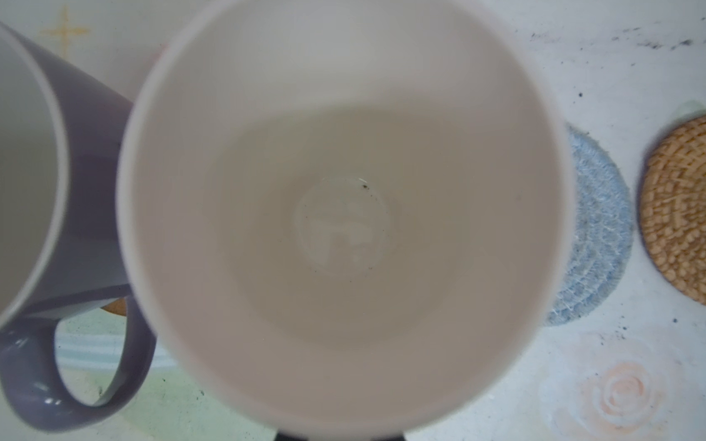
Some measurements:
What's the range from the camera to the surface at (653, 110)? That's 17.6cm.
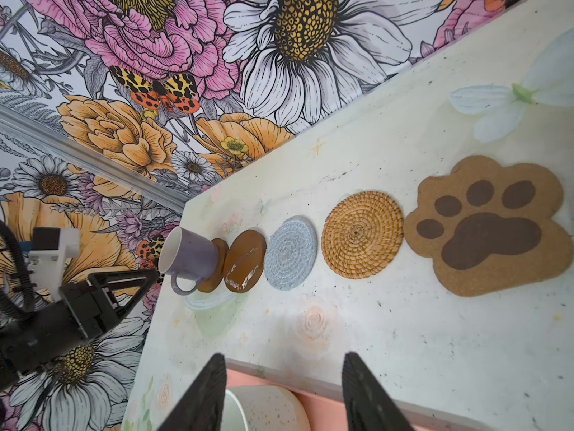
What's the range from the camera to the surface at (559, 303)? That's 17.3cm.
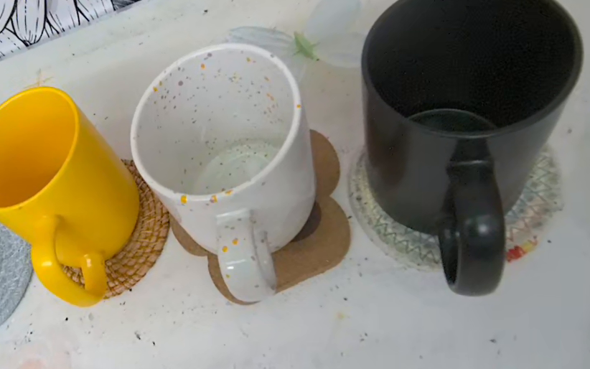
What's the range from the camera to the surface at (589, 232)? That's 30.1cm.
